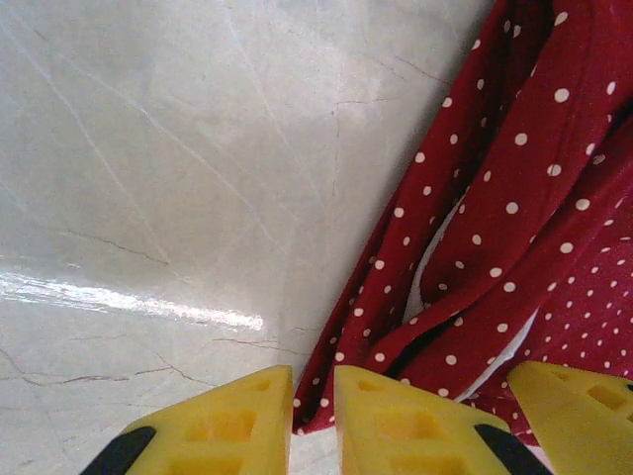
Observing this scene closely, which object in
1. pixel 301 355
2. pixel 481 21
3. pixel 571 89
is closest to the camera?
pixel 571 89

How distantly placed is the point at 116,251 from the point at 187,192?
0.022m

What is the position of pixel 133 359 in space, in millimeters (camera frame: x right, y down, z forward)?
(-50, 34, 109)

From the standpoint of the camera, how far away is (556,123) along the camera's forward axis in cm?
9.5

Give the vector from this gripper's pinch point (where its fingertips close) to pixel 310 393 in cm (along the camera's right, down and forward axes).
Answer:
(-0.1, 2.2, 5.2)

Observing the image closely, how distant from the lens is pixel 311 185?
111 millimetres

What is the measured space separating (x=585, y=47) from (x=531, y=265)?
56 mm

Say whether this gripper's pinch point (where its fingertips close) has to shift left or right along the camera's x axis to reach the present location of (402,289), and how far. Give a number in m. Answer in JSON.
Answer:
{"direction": "right", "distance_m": 0.030}

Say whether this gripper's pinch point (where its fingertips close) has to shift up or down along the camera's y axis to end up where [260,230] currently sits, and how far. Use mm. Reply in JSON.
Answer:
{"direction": "up", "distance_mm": 38}

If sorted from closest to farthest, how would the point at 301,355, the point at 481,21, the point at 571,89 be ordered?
the point at 571,89 < the point at 481,21 < the point at 301,355

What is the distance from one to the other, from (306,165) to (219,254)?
0.113 feet

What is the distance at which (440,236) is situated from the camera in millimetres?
123

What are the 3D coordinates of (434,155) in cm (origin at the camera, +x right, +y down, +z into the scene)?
(3.7, -2.5, 11.6)

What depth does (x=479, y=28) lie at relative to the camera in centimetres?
11.4

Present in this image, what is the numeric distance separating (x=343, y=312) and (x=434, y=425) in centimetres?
7.1

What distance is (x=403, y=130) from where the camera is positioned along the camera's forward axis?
118 mm

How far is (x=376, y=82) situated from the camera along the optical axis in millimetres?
106

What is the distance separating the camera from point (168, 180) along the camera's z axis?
9.2 centimetres

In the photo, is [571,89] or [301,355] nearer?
[571,89]

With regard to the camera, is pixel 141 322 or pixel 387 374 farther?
pixel 387 374

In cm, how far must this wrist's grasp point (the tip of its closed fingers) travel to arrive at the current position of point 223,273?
4.0

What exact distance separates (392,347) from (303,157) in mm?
66

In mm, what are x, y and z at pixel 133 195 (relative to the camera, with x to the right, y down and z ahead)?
(-41, -10, 90)

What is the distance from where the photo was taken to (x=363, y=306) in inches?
5.02

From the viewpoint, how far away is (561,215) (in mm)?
107

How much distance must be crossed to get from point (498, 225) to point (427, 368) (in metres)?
0.051

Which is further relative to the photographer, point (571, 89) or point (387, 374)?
point (387, 374)
